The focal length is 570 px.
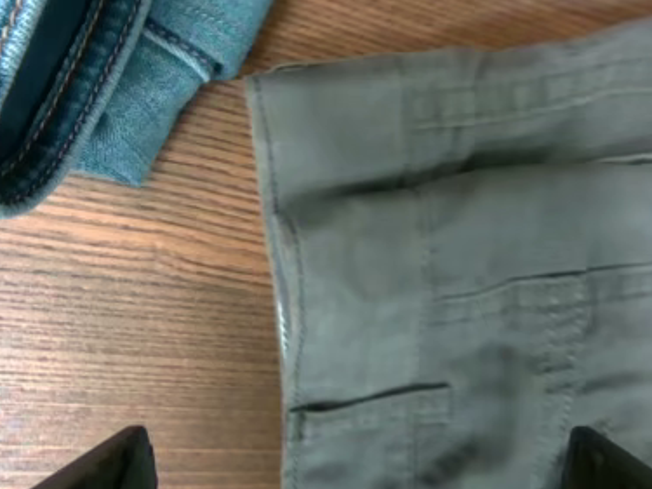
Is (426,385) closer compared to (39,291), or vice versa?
(39,291)

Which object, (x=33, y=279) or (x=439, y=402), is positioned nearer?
(x=33, y=279)

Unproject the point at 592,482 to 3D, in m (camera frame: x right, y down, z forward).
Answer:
(0.040, 0.036, 0.082)

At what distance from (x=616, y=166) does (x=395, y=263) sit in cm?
8.0

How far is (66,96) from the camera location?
117 millimetres

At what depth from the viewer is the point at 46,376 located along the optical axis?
0.164 metres

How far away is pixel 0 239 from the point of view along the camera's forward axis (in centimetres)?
15.1

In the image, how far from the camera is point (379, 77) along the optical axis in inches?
6.04

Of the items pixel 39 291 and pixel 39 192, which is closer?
pixel 39 192

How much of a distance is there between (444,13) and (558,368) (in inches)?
4.73

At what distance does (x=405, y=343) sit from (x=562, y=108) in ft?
0.278

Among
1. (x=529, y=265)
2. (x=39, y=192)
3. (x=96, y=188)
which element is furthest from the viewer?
(x=529, y=265)

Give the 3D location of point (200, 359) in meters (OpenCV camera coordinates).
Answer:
(-0.037, 0.034, 0.171)

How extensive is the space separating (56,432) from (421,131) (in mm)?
137

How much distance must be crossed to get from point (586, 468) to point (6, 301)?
14.6 cm

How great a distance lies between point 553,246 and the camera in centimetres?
17.4

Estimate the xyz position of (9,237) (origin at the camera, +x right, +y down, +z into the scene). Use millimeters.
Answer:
(-82, -2, 151)

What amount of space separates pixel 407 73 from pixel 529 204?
54 mm

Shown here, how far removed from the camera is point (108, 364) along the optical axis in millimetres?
166

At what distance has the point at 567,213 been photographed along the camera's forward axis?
173 mm

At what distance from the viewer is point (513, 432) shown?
189mm

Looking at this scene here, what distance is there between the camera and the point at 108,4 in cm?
11.8

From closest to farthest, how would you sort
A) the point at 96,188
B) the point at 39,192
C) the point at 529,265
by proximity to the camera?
the point at 39,192 → the point at 96,188 → the point at 529,265
